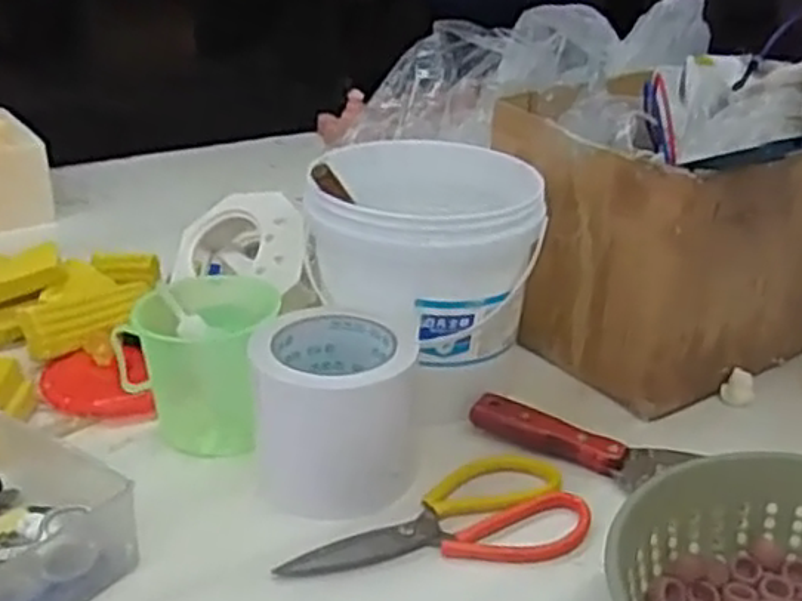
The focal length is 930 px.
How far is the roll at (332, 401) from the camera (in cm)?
61.4
